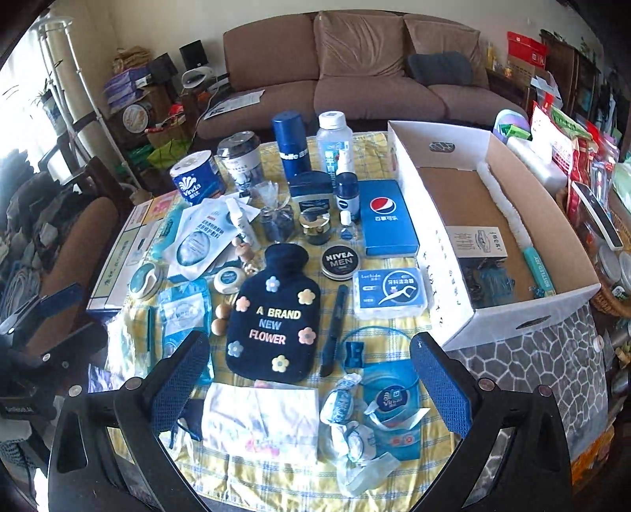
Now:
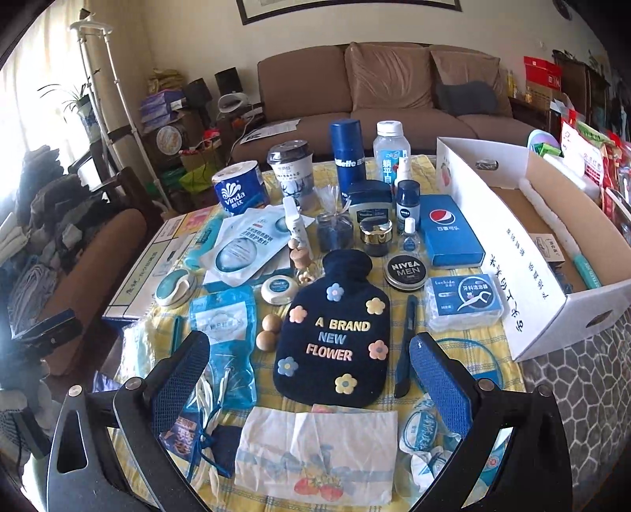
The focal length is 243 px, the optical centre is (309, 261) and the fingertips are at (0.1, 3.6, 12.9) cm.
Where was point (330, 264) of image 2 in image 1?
[269, 257]
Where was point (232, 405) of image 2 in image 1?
[196, 382]
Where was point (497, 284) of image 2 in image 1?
[425, 278]
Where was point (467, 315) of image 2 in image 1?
[389, 308]
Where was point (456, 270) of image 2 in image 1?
[391, 260]
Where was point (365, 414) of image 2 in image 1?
[293, 390]
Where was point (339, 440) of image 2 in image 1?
[274, 410]
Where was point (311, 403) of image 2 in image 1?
[255, 378]
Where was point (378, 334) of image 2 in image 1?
[306, 321]
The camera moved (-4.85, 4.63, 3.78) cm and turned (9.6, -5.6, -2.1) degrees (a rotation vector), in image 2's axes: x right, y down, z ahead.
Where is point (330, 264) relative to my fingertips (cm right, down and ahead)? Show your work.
Same point in image 1: (269, 257)
Lens distortion: small
Corrected for the turn = (269, 257) rotated by (-9.6, 5.6, 2.1) degrees = (292, 297)
Parallax in x = 292 - 330 = -38 px
Pixels from centre = 292 - 309 = -17 px
Depth = (focal length * move right - pixels from centre * move ahead) / parallax = (243 * (-4.85) - (-17) * 3.78) / (-38) = (-1178.55 - (-64.26)) / (-38) = -1114.29 / (-38) = 29.3 cm
Right of the camera = (x - centre x) * depth / focal length = (330 - 309) * 29.3 / 243 = 2.5 cm
Down from the camera = (y - centre y) * depth / focal length = (264 - 261) * 29.3 / 243 = 0.4 cm
Offset = (right, down, depth) - fingertips = (2.5, 0.4, 29.3) - (0.1, 3.6, 12.9) = (2.4, -3.2, 16.4) cm
Between the fingers? no
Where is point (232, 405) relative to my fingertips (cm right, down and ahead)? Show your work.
Same point in image 1: (196, 382)
Lens distortion: too large to triangulate
Estimated depth ~ 20.4 cm
Right of the camera ~ -7.8 cm
Down from the camera ~ 14.4 cm
Offset = (right, down, depth) - fingertips = (-7.8, 14.4, 20.4) - (0.1, 3.6, 12.9) = (-7.9, 10.8, 7.5) cm
Between the fingers? no
